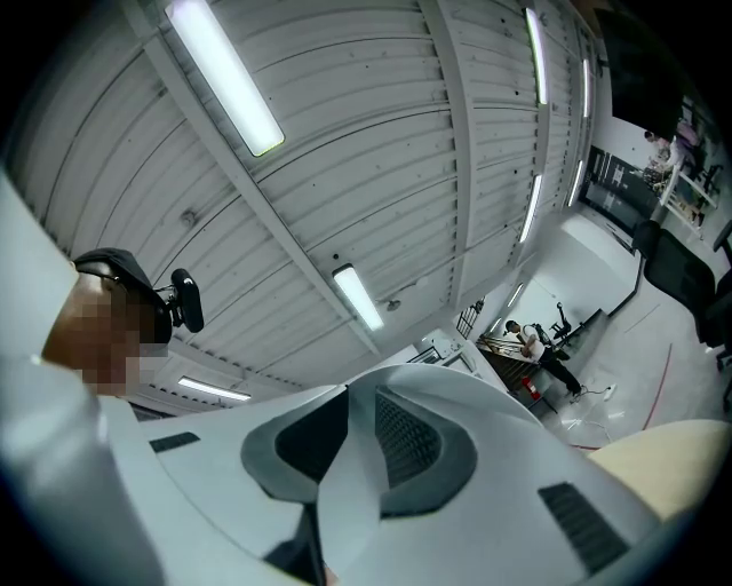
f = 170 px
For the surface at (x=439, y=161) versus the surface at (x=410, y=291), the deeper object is the surface at (x=410, y=291).
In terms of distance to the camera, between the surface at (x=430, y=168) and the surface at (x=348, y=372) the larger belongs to the surface at (x=348, y=372).
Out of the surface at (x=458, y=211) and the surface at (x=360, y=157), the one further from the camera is the surface at (x=458, y=211).
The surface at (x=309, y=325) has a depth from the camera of 2.41 m.
